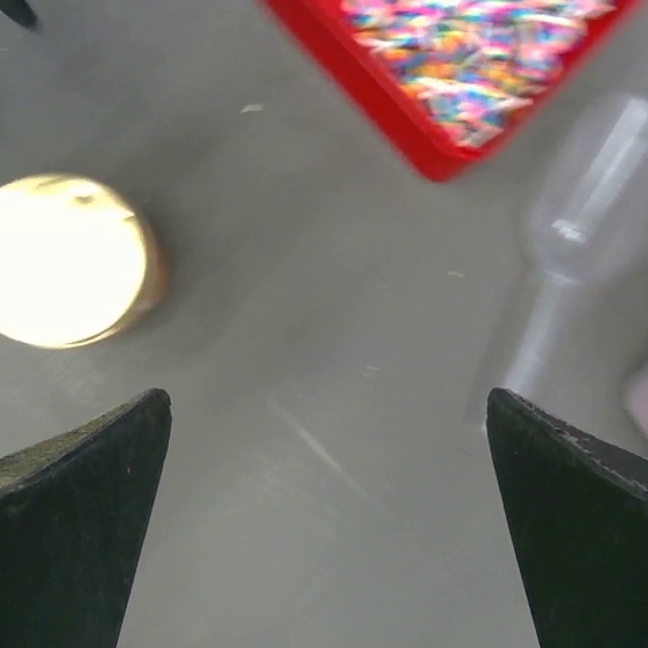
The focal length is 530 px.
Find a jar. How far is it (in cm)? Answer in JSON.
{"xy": [51, 257], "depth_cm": 24.7}
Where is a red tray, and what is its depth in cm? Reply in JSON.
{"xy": [450, 68], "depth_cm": 32.6}
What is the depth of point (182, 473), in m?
0.32
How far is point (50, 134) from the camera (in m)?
0.31
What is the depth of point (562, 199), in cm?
36.5
